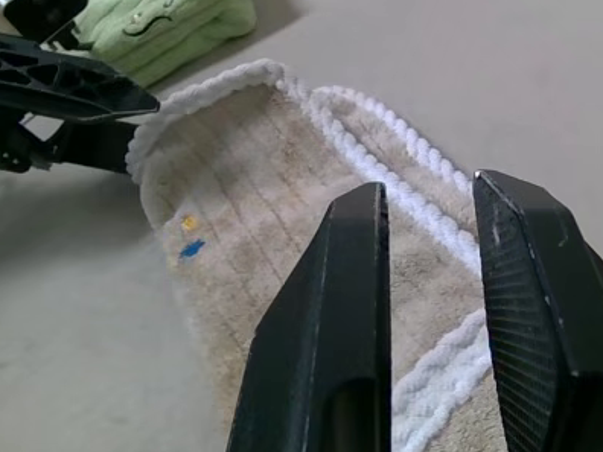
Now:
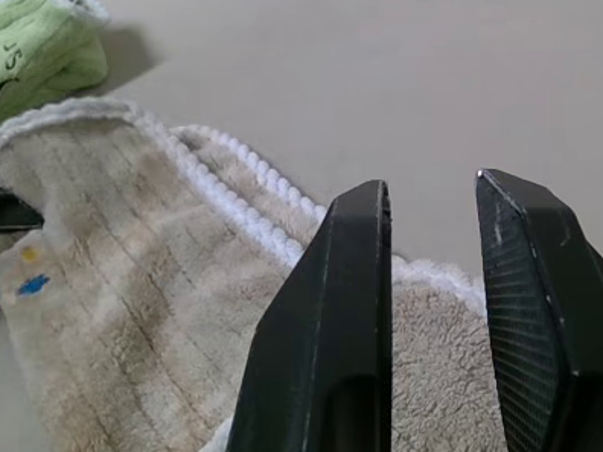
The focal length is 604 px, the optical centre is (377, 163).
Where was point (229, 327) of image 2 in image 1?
hidden
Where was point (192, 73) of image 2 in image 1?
[338, 32]
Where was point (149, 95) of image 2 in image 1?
[296, 52]
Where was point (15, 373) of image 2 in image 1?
[176, 318]
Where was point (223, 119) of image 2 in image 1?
[371, 82]
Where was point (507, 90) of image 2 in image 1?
out of view
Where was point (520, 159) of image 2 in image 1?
out of view
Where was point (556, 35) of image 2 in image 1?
out of view
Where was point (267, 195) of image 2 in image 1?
[418, 168]
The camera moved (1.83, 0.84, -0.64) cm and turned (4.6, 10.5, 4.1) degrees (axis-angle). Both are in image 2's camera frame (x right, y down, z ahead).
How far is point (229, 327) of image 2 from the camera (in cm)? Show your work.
Same point in image 1: hidden, so can't triangulate
Depth ≈ 19.9 cm
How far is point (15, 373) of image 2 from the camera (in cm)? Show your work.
Same point in image 1: (176, 318)
Lens distortion: too large to triangulate
Depth ≈ 21.9 cm
